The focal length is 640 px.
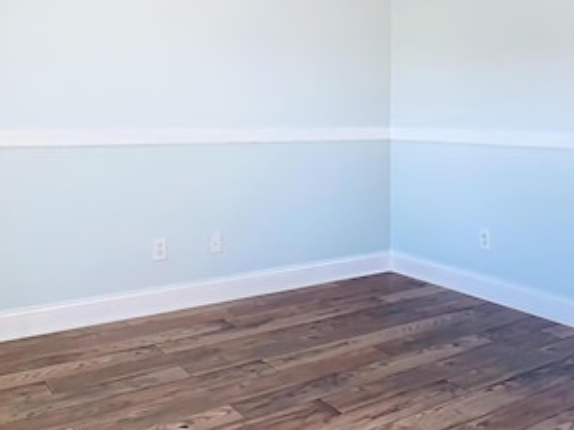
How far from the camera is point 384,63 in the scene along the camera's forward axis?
4607 mm

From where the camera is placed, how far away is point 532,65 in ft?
11.6

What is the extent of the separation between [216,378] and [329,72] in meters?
2.25

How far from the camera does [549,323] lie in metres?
3.54

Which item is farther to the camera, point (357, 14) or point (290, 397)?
point (357, 14)

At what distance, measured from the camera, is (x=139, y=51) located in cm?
374

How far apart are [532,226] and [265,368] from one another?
5.73 ft

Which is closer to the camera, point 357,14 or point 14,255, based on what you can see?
point 14,255

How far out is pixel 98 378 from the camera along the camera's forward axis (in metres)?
3.11

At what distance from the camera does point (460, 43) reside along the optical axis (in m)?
4.01

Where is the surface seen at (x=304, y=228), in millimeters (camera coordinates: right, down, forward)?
(136, 78, 4436)

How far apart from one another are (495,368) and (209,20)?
8.41ft

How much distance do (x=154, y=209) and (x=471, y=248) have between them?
199 cm

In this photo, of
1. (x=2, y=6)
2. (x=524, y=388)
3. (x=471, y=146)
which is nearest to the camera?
(x=524, y=388)

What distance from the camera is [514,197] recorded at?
3.77 metres

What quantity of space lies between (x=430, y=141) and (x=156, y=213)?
73.4 inches

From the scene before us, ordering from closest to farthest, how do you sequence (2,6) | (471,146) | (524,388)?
1. (524,388)
2. (2,6)
3. (471,146)

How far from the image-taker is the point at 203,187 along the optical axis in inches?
160

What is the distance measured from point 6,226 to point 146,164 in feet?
2.51

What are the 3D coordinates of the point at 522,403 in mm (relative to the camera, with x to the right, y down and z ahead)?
(966, 763, 2620)

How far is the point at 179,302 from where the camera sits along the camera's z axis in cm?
406

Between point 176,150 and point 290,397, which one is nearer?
point 290,397

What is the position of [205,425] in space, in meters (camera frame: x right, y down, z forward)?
(-0.29, 0.77, 2.62)
